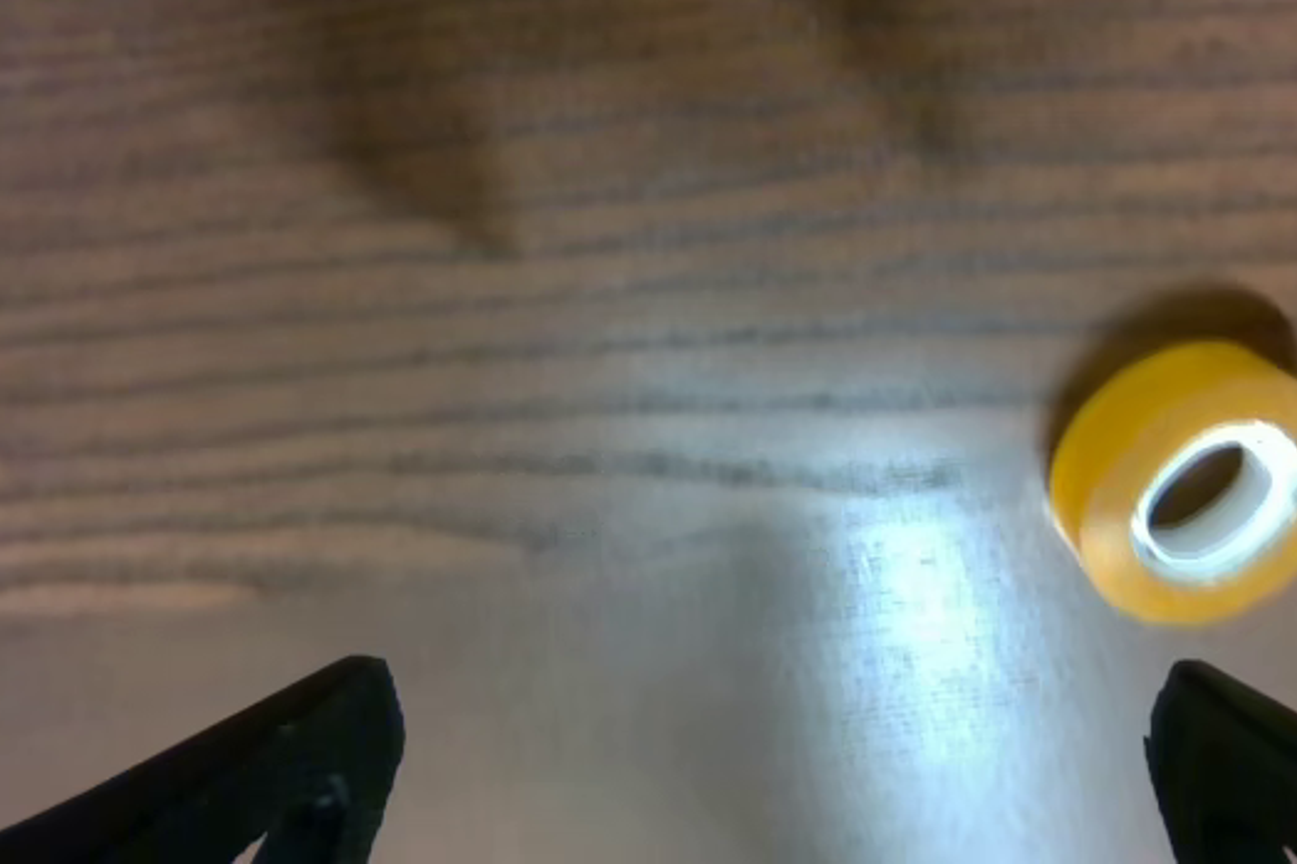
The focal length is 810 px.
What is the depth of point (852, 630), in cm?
18.7
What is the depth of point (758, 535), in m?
0.175
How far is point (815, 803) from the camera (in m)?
0.210
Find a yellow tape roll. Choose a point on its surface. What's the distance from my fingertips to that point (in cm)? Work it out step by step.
Where the fingertips would meet: pixel (759, 703), depth ≈ 9.5 cm
Yellow tape roll: pixel (1204, 397), depth ≈ 14.8 cm
Ahead = object depth - fingertip depth = 14.8 - 9.5 = 5.3 cm
Right of the fingertips ≈ 8.2 cm
Down from the fingertips ≈ -3.8 cm
Distance = √(ahead² + right² + down²) = √(5.3² + 8.2² + (-3.8)²) = 10.5 cm
